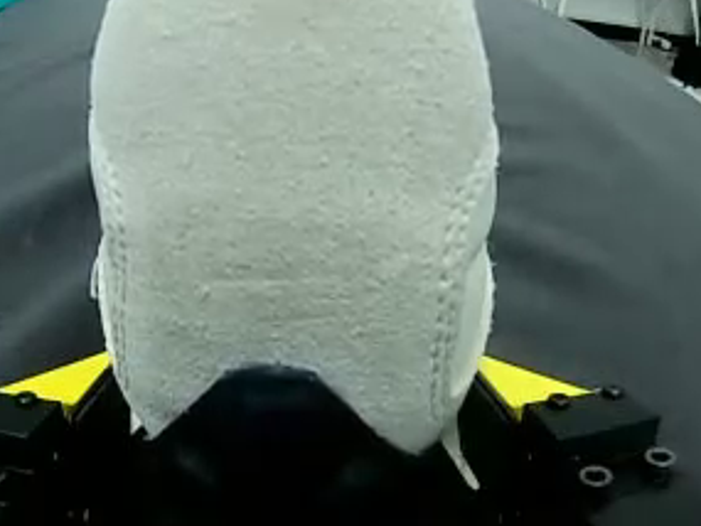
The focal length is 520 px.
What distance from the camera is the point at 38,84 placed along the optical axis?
11.37 inches

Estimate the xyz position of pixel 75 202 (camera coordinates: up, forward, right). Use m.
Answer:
(0.022, 0.193, -0.113)

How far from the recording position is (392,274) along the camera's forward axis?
0.218 ft

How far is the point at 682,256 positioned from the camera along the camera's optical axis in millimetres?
192

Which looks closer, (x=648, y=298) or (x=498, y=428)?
(x=498, y=428)

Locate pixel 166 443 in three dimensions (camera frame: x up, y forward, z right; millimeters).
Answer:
(-28, 72, -27)

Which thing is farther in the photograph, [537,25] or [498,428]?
[537,25]

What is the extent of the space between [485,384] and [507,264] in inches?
3.78

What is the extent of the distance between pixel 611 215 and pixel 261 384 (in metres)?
0.198

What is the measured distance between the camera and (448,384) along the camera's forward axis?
3.04 inches

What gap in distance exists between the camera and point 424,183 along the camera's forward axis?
0.208 feet

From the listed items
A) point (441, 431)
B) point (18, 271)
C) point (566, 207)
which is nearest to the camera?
point (441, 431)

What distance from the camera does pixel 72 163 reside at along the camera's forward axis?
216mm

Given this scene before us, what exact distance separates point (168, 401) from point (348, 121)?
0.155 feet

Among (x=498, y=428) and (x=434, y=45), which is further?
(x=498, y=428)

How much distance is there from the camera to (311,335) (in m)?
0.068

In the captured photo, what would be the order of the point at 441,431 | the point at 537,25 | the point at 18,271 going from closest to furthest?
the point at 441,431 → the point at 18,271 → the point at 537,25

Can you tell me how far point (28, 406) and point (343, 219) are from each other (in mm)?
57

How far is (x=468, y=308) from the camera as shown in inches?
2.94

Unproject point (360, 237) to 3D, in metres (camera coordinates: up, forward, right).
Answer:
(0.003, 0.064, 0.001)

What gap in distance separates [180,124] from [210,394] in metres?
0.037

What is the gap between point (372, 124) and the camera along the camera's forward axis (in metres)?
0.060
